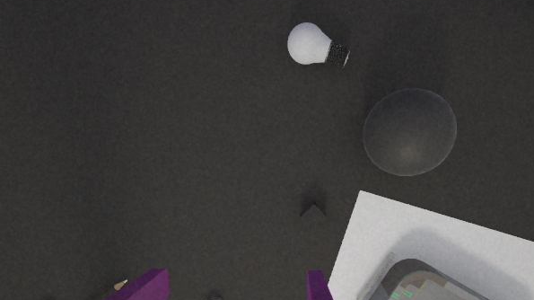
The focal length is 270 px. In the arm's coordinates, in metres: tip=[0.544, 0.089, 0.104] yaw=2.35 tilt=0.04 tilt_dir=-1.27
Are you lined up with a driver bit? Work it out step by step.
Driver bit: pixel (375, 277)
Spot straight below the gripper: (270, 215)
Offset right in the image: about 0.102 m
Offset up in the image: about -0.057 m
Image right, in the arm's axes = (cos(yaw), sin(yaw)) = (cos(2.35), sin(2.35)) = (-0.703, 0.711)
Image up, in the arm's axes = (-sin(yaw), cos(yaw)) = (-0.711, -0.703)
Move = offset right * image right + offset up * image up = 0.102 * (-0.703, 0.711) + (-0.057) * (-0.711, -0.703) = (-0.031, 0.113) m
Goal = tip + move = (0.544, 0.089) + (-0.031, 0.113) = (0.513, 0.202) m
Length of the move = sqrt((-0.031)^2 + 0.113^2) = 0.117 m
Lined up (within 0.02 m)? 0.117 >= 0.02, so no
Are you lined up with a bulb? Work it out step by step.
Bulb: pixel (314, 46)
Spot straight below the gripper: (270, 215)
Offset right in the image: about 0.039 m
Offset up in the image: about 0.144 m
Image right, in the arm's axes = (cos(yaw), sin(yaw)) = (cos(2.35), sin(2.35)) = (-0.703, 0.711)
Image up, in the arm's axes = (-sin(yaw), cos(yaw)) = (-0.711, -0.703)
Move = offset right * image right + offset up * image up = 0.039 * (-0.703, 0.711) + 0.144 * (-0.711, -0.703) = (-0.130, -0.074) m
Goal = tip + move = (0.544, 0.089) + (-0.130, -0.074) = (0.414, 0.015) m
Length of the move = sqrt((-0.130)^2 + (-0.074)^2) = 0.150 m
Lined up (within 0.02 m)? 0.150 >= 0.02, so no
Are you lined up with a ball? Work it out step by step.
Ball: pixel (409, 132)
Spot straight below the gripper: (270, 215)
Offset right in the image: about 0.102 m
Offset up in the image: about 0.075 m
Image right, in the arm's axes = (cos(yaw), sin(yaw)) = (cos(2.35), sin(2.35)) = (-0.703, 0.711)
Image up, in the arm's axes = (-sin(yaw), cos(yaw)) = (-0.711, -0.703)
Move = offset right * image right + offset up * image up = 0.102 * (-0.703, 0.711) + 0.075 * (-0.711, -0.703) = (-0.125, 0.020) m
Goal = tip + move = (0.544, 0.089) + (-0.125, 0.020) = (0.419, 0.109) m
Length of the move = sqrt((-0.125)^2 + 0.020^2) = 0.127 m
Lined up (within 0.02 m)? 0.127 >= 0.02, so no
